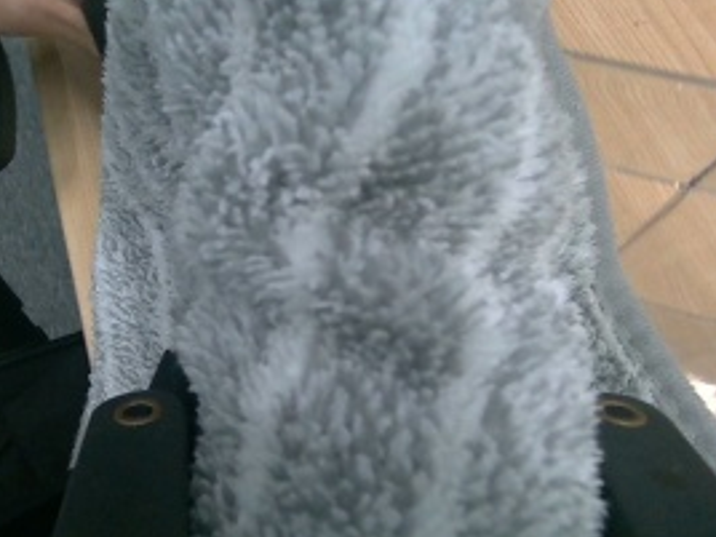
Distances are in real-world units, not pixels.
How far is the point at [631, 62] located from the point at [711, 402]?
17 cm
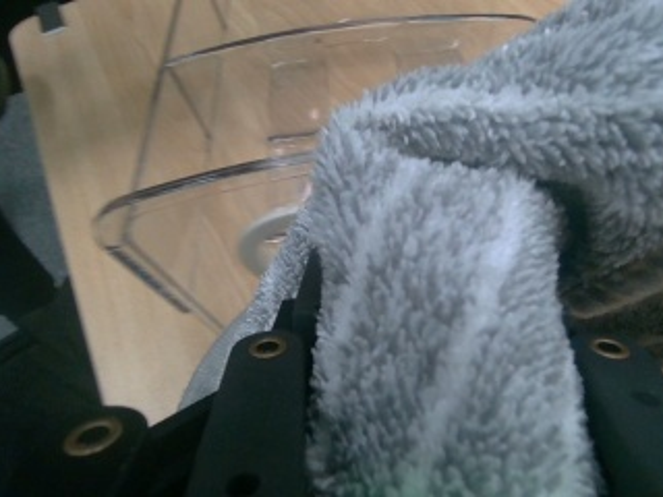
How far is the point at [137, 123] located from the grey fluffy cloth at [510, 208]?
33 cm
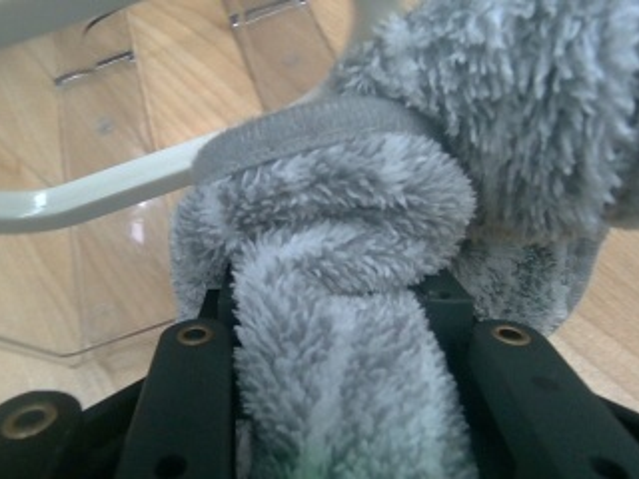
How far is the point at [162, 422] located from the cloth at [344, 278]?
4 cm
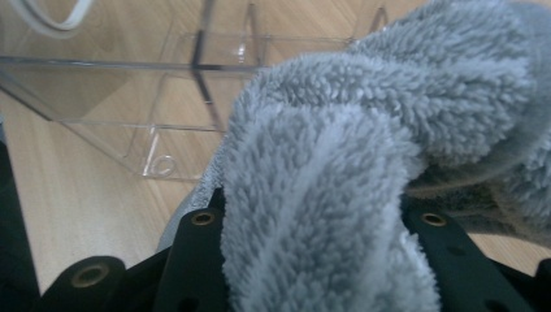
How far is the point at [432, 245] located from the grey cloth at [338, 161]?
3 cm
